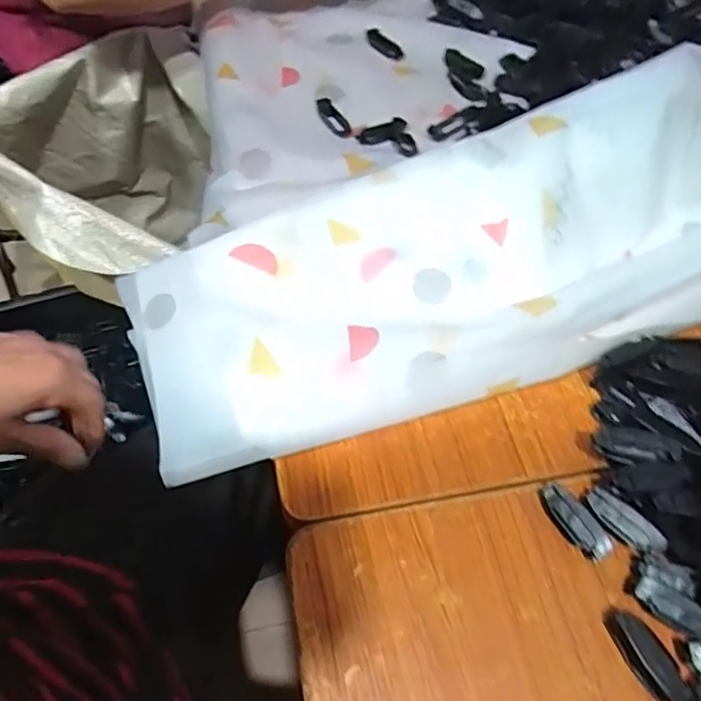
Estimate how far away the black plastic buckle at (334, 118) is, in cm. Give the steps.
Endpoints: (317, 99), (348, 137)
True span ≈ 4.9 cm
Span in the image = √((348 − 317)² + (137 − 99)²) = 49 px
Focal length ≈ 560 px
Depth = focal length × true span ÷ span in the image = 560 × 4.9 ÷ 49 = 56.0 cm
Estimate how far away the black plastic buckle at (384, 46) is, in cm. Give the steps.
Endpoints: (366, 32), (402, 59)
True span ≈ 5.1 cm
Span in the image = √((402 − 366)² + (59 − 32)²) = 45 px
Depth = focal length × true span ÷ span in the image = 560 × 5.1 ÷ 45 = 63.5 cm
